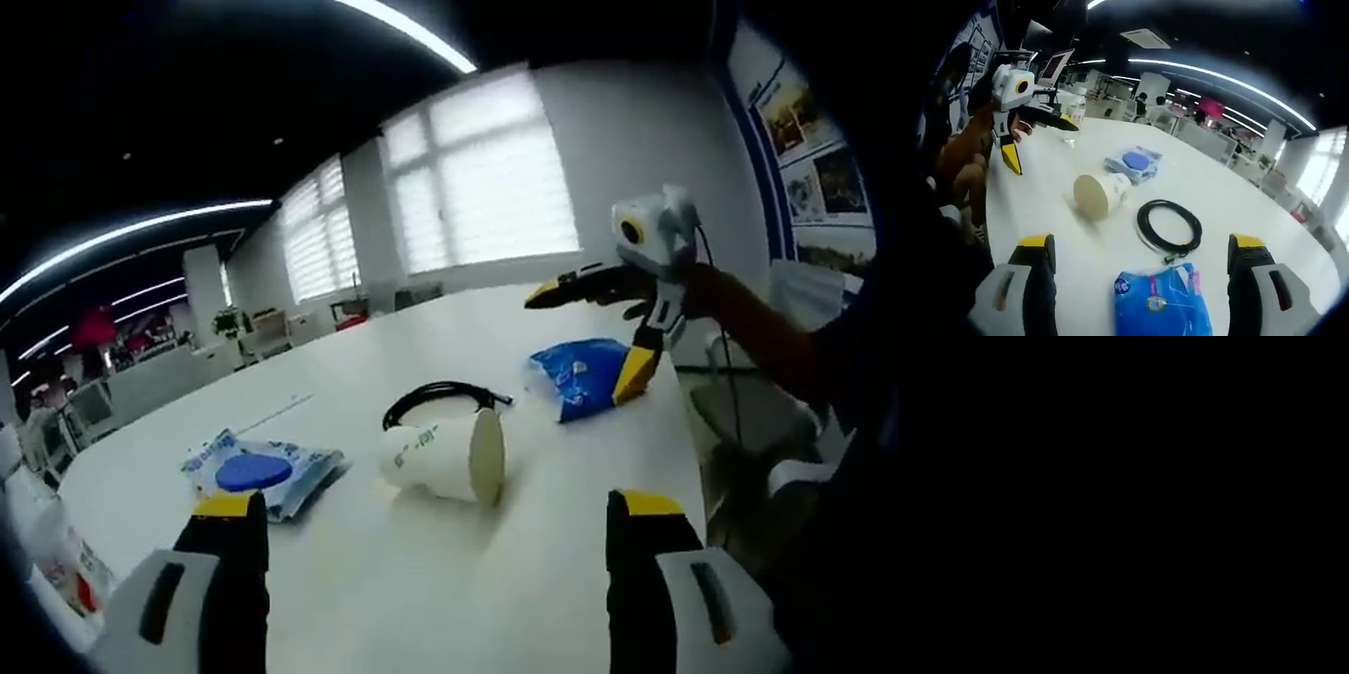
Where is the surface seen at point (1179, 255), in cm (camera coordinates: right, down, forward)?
(6.2, 13.6, 20.5)

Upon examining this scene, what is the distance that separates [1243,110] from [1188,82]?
211.3 centimetres

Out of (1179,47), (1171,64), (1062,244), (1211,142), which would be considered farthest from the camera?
(1171,64)

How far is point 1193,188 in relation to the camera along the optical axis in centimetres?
44.6

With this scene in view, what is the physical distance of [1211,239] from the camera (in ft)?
0.864

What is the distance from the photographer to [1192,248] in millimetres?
219

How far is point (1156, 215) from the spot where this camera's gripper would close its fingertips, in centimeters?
16.0

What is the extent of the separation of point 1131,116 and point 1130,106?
291 mm

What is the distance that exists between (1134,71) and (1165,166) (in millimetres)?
5115

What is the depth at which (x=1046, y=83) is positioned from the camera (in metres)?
0.605

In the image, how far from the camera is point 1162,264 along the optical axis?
0.612 ft

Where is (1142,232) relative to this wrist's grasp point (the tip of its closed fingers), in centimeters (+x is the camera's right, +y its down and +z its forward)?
(-1.0, 4.7, 10.1)

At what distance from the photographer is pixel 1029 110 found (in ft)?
0.685

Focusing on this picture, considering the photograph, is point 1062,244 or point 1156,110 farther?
point 1156,110

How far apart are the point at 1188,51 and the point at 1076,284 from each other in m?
4.124

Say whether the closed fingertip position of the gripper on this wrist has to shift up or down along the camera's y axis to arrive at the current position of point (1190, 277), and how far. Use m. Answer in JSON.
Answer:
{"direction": "down", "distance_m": 0.057}

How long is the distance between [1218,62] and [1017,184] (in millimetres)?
4012

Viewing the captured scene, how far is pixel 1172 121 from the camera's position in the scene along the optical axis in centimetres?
332.8

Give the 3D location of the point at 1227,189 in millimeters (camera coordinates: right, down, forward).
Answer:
(356, 82, 543)

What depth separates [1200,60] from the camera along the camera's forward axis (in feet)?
9.191

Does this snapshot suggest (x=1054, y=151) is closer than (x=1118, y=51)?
Yes

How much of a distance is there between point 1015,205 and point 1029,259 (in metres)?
0.181

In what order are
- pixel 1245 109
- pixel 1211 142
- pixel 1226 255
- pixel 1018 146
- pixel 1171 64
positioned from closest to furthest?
pixel 1226 255 → pixel 1018 146 → pixel 1211 142 → pixel 1171 64 → pixel 1245 109

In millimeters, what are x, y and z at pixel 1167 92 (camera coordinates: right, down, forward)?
(877, -2605, 4454)

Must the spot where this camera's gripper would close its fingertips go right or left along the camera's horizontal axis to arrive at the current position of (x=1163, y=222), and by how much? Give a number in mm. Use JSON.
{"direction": "right", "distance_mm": 31}

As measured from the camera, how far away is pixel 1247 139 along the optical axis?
4.291 meters

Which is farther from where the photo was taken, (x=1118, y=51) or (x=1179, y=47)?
(x=1118, y=51)
